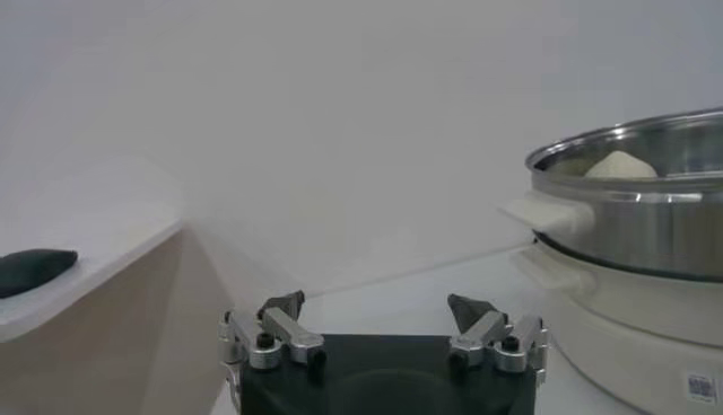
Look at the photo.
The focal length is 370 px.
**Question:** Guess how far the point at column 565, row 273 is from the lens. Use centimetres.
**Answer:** 33.3cm

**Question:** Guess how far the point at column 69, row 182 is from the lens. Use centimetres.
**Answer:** 62.8cm

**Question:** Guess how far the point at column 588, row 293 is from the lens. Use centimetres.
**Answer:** 32.7cm

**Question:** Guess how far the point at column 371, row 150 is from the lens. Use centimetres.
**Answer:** 63.3cm

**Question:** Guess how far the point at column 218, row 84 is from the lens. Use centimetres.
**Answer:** 59.5cm

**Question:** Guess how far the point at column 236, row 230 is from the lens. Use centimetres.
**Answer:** 66.2cm

